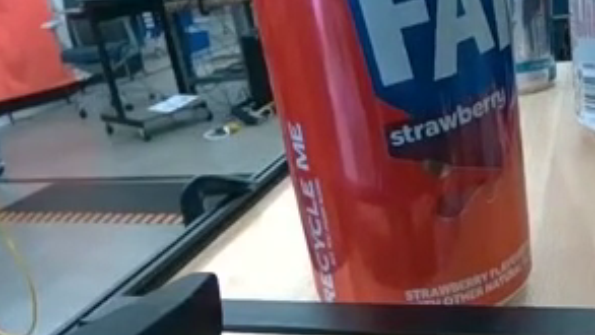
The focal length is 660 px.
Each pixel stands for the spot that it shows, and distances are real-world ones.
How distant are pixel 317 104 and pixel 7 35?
596.6cm

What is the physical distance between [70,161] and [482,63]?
184.81 inches

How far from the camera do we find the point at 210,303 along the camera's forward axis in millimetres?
105

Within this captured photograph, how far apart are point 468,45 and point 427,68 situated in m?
0.013

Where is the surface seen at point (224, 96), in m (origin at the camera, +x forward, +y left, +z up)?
(5.359, 0.548, 0.555)

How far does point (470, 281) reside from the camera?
18.9 cm

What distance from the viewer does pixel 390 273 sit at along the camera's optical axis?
7.57 inches

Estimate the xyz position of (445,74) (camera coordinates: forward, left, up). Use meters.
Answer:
(0.175, -0.040, 0.025)

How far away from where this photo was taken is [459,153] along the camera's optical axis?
0.182 m

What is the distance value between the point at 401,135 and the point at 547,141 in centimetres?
15.7

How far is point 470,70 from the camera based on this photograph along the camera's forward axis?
17.7 centimetres

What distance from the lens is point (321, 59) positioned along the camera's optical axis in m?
0.181

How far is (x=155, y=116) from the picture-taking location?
502.6 centimetres

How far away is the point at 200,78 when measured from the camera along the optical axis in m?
5.416

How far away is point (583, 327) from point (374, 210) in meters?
0.066

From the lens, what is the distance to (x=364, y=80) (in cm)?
17.7

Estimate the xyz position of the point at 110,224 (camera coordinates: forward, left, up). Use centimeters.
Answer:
(339.9, 89.2, -28.2)
